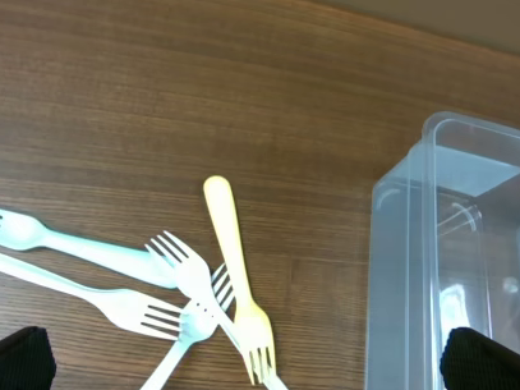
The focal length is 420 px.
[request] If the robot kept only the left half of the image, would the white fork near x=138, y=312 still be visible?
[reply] yes
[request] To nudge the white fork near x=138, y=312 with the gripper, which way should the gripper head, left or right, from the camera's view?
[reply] left
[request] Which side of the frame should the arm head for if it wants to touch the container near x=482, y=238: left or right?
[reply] right
